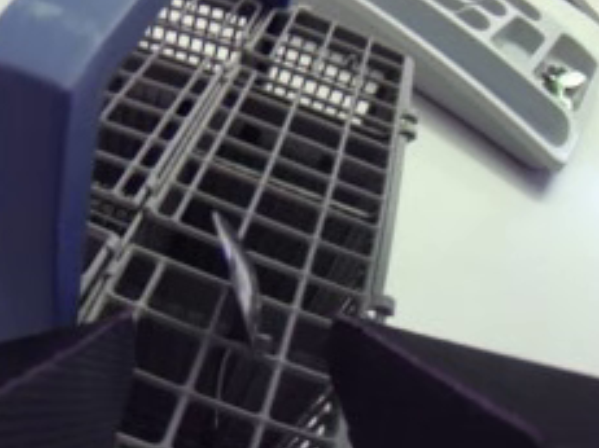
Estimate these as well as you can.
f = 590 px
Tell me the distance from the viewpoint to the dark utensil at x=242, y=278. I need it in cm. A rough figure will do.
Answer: Roughly 15cm from the viewpoint.
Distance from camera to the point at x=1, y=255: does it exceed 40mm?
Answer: Yes.
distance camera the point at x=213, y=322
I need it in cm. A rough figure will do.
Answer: Approximately 15cm.
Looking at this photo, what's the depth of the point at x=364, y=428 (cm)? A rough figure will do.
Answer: That's 10cm.
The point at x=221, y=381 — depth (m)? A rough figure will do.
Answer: That's 0.14m.
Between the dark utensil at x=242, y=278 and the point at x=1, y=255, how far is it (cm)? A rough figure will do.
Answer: 8cm
